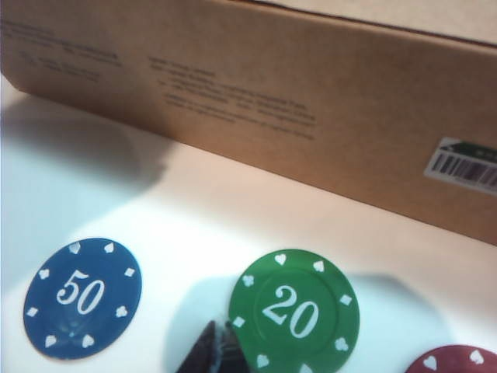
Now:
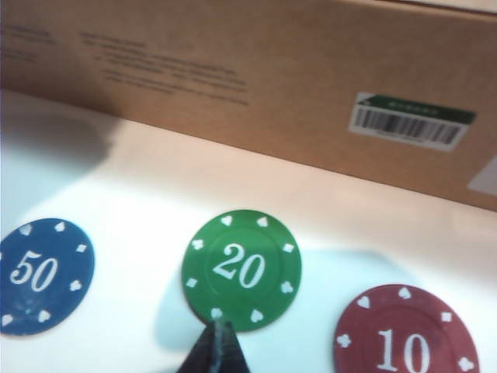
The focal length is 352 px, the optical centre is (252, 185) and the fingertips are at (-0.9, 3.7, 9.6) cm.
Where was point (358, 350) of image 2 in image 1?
out of view
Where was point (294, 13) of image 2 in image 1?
[384, 54]
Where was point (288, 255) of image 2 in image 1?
[345, 308]
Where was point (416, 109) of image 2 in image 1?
out of view
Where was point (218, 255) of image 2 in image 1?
[269, 296]
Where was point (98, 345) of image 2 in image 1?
out of view
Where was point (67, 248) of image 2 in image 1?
[115, 271]
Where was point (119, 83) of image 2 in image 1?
[179, 108]
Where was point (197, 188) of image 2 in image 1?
[251, 220]
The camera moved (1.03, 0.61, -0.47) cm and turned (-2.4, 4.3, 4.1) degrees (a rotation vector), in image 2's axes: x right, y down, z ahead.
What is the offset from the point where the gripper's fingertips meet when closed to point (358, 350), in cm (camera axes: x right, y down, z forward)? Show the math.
Same point in image 1: out of view, so can't triangulate
Depth by eye ~ 10.0 cm
Right of the camera = (x - centre x) * depth / focal length = (358 - 252) * 10.0 / 352 = 3.0 cm
Down from the camera = (y - centre y) * depth / focal length = (350 - 185) * 10.0 / 352 = 4.7 cm
Offset = (right, down, depth) - fingertips = (3.0, 4.7, 10.0) - (-0.9, 3.7, 9.6) = (3.9, 1.0, 0.4) cm
Between the fingers? maybe
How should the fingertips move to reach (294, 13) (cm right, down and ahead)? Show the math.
Same point in image 1: (384, 54)
Lens distortion: small
Corrected for the turn = (384, 54) rotated by (2.4, -4.3, -4.1) degrees = (347, 32)
Parallax in x = 347 - 294 = 53 px
Pixels from centre = 347 - 252 = 95 px
Depth = (focal length * move right - pixels from centre * move ahead) / parallax = (352 * 1.03 - 95 * (-0.47)) / 53 = (362.56 - (-44.65)) / 53 = 407.21 / 53 = 7.7 cm
Right of the camera = (x - centre x) * depth / focal length = (294 - 252) * 7.7 / 352 = 0.9 cm
Down from the camera = (y - centre y) * depth / focal length = (13 - 185) * 7.7 / 352 = -3.8 cm
Offset = (right, down, depth) - fingertips = (0.9, -3.8, 7.7) - (-0.9, 3.7, 9.6) = (1.8, -7.5, -1.9) cm
Between the fingers? no
